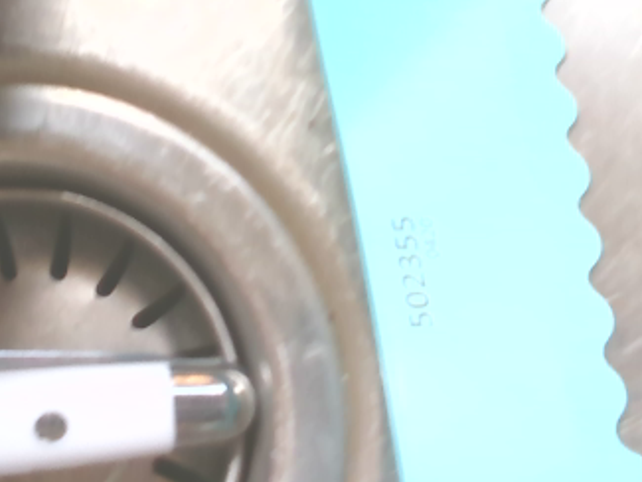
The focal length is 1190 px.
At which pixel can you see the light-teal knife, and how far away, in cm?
(451, 186), 18.5 cm

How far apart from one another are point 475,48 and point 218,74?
4.1 centimetres

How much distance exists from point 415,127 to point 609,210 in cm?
3.4

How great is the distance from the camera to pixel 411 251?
0.602 feet

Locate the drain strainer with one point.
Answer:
(56,285)

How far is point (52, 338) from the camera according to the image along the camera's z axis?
0.195 m

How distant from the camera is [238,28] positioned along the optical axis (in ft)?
0.634

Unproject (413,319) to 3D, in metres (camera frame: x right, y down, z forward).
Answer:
(0.014, 0.012, 0.181)

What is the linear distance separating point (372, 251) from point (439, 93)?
2.7 centimetres

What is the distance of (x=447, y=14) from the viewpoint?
0.620ft

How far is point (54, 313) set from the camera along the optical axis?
0.640 ft

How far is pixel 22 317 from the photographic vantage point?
0.195 meters

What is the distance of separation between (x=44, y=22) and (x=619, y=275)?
10.0 centimetres

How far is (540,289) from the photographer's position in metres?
0.180

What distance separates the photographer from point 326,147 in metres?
0.194

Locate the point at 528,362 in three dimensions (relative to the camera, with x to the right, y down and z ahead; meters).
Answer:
(0.030, 0.017, 0.177)
